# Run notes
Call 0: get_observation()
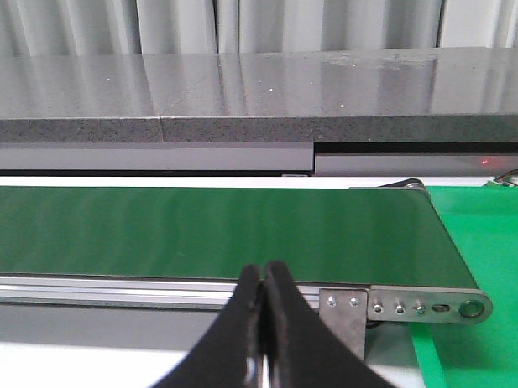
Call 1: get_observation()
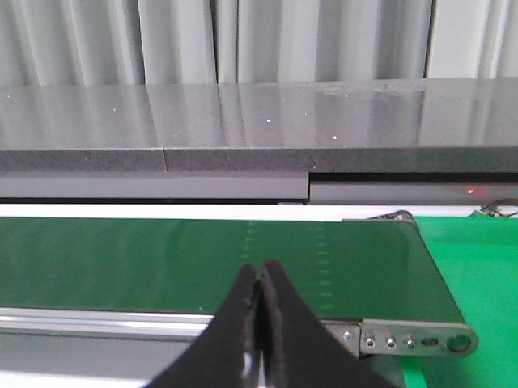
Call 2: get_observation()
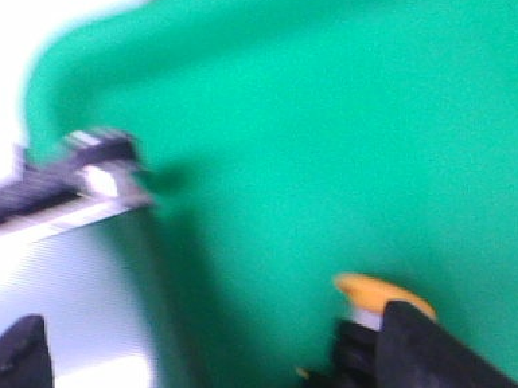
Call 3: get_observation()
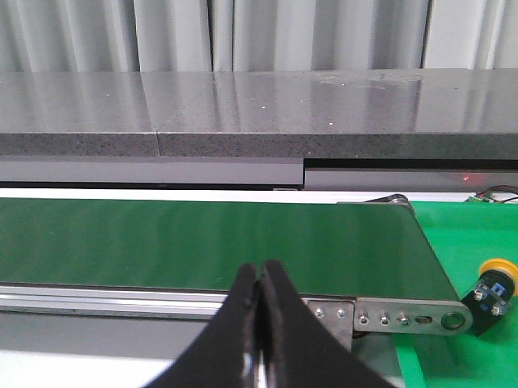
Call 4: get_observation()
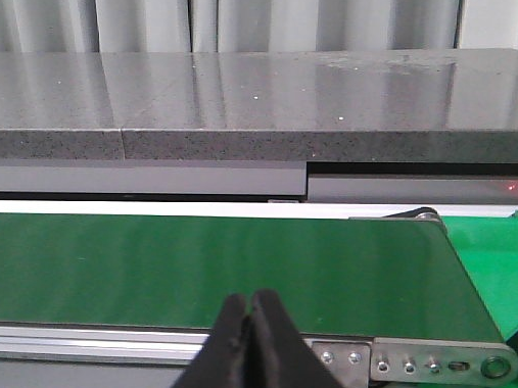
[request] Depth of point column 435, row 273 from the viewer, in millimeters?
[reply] 357 millimeters
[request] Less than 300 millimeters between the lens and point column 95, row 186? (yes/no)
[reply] No
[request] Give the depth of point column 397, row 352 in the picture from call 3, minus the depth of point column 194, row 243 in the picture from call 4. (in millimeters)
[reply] -99 millimeters
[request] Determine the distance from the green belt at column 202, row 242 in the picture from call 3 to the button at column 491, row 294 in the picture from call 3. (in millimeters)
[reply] 254 millimeters
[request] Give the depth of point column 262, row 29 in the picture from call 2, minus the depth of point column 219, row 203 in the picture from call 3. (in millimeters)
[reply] -134 millimeters
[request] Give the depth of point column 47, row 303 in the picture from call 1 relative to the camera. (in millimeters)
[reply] 333 millimeters
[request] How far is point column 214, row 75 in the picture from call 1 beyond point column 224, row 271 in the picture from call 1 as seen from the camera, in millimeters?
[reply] 841 millimeters
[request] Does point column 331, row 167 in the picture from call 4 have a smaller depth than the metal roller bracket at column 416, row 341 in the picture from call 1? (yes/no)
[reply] No
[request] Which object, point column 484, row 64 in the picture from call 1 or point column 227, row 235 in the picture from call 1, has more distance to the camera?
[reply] Point column 484, row 64 in the picture from call 1
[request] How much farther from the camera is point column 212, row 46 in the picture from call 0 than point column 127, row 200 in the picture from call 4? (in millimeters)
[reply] 509 millimeters
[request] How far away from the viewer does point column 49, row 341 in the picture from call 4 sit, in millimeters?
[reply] 320 millimeters
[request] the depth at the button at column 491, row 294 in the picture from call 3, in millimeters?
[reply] 338 millimeters
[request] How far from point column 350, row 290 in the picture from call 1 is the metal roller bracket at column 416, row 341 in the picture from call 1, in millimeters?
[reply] 60 millimeters
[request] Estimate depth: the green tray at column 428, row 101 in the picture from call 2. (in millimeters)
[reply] 308 millimeters
